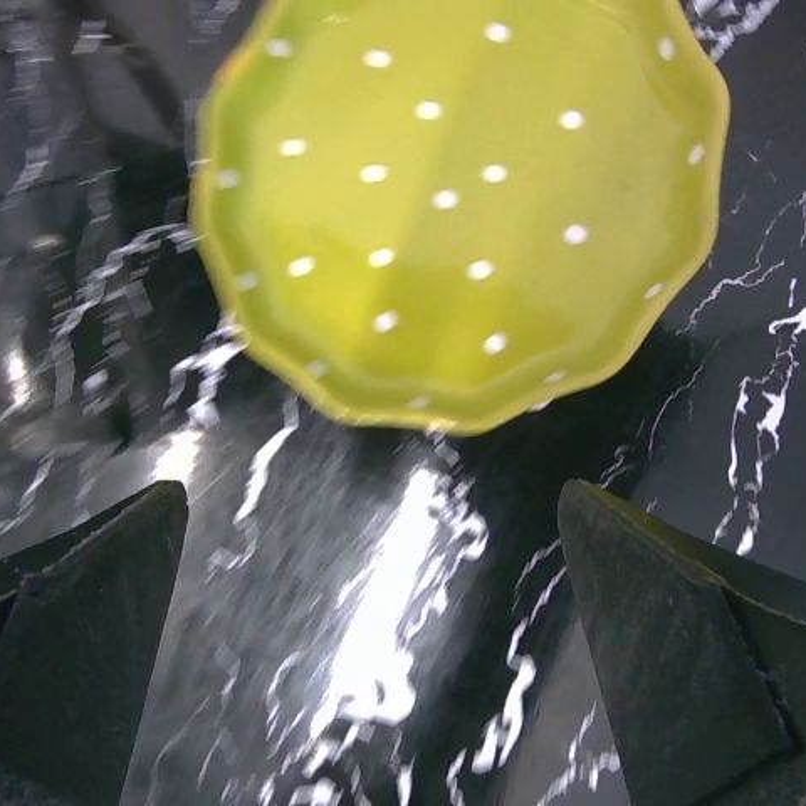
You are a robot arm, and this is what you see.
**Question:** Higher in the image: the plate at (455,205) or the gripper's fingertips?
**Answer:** the plate at (455,205)

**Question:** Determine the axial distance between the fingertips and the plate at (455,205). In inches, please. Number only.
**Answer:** 5.6

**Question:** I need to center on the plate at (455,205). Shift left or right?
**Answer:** right

